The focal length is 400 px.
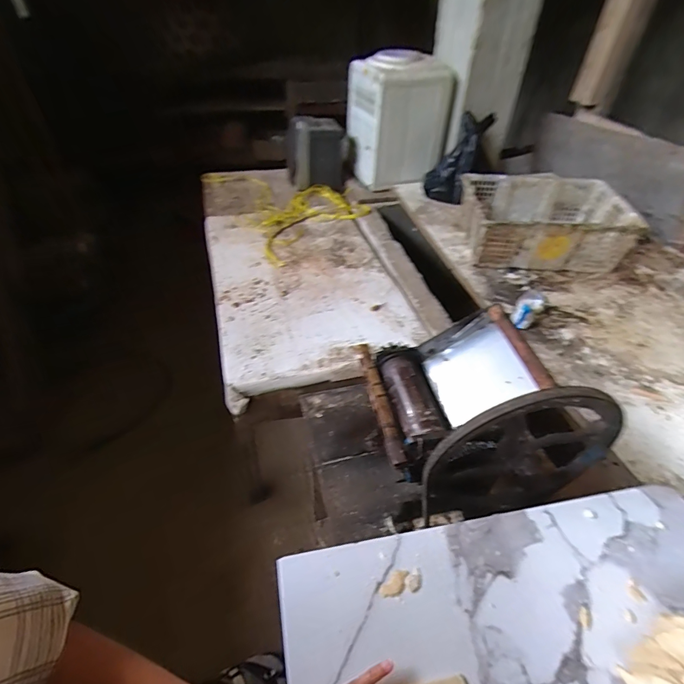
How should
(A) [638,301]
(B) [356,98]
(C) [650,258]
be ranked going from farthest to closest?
(B) [356,98] > (C) [650,258] > (A) [638,301]

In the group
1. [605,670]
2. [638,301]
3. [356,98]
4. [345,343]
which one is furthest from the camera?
[356,98]

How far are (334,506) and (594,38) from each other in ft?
6.44

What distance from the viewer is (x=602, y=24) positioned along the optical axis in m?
1.53

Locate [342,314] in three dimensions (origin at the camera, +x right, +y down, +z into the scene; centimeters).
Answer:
(0.1, -7.9, 114.0)

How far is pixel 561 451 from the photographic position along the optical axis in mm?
593

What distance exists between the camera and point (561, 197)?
140.6 cm

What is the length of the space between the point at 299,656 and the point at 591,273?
4.321 ft

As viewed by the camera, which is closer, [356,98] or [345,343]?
[345,343]

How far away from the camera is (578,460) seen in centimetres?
57.5

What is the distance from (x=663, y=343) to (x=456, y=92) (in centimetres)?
113.6

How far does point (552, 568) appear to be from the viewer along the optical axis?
0.43 metres

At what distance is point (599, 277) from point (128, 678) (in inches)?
55.68

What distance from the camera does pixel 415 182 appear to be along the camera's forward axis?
64.38 inches

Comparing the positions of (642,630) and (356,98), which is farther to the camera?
(356,98)

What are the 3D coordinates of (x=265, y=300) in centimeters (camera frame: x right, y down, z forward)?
(-22.5, -12.1, 116.5)

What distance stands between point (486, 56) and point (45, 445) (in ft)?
7.12

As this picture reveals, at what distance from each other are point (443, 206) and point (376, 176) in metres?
0.31

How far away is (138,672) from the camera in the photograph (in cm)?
30.3

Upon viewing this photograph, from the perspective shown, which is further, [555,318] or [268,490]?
[268,490]

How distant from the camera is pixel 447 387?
0.63m

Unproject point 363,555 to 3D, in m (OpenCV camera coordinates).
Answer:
(0.023, 0.232, 0.432)

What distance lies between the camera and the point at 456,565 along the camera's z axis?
0.43m
